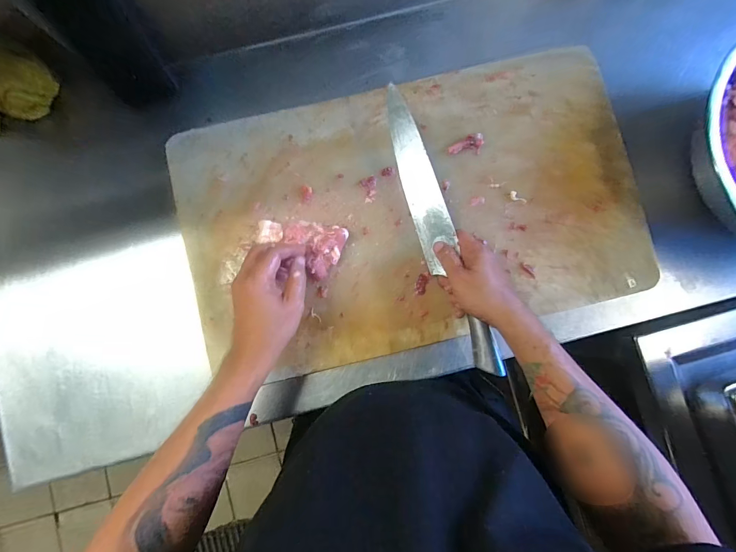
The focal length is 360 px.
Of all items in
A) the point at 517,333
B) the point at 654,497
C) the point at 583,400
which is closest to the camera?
the point at 654,497

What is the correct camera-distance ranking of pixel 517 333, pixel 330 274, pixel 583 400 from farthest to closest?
pixel 330 274 → pixel 517 333 → pixel 583 400

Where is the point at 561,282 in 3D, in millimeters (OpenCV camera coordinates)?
(255, 8, 479)

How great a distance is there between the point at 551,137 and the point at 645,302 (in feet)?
0.855

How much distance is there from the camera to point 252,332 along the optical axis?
375 mm

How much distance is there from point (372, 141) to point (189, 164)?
0.800 feet

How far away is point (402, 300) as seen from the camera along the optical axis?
47.5 cm

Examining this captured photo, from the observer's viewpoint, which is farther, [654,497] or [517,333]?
[517,333]

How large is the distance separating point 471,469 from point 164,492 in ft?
0.859

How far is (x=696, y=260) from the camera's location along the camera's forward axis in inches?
19.36

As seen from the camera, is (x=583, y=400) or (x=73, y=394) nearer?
(x=583, y=400)

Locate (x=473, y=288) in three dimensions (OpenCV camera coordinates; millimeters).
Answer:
(115, 13, 400)

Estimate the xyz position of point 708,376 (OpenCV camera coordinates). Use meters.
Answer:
(0.456, 0.134, 0.488)

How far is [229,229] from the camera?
475mm

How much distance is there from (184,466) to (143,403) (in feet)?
0.631

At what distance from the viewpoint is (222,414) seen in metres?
0.354

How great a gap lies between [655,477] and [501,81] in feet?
1.578

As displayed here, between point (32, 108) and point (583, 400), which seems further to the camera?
point (32, 108)

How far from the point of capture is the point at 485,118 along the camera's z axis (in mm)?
492

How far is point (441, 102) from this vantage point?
1.631 feet

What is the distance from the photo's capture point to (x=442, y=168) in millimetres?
484

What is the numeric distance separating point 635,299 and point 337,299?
15.98 inches

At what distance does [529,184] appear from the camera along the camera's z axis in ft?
1.581
